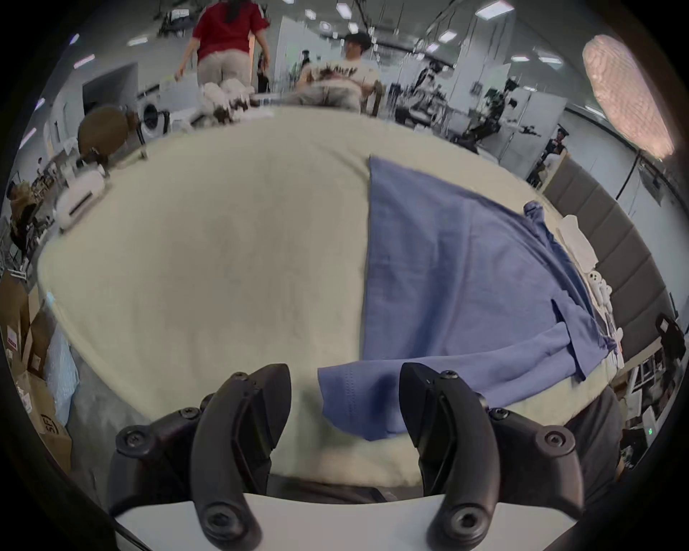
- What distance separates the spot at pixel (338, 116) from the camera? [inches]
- 26.1 in.
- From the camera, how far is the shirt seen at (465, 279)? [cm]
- 21.1 cm.
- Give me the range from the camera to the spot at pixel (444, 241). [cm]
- 24.3 cm.
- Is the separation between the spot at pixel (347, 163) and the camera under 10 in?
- No.
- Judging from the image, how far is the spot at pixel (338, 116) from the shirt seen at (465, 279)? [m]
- 0.813 m.
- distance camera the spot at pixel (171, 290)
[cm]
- 14.7 cm.
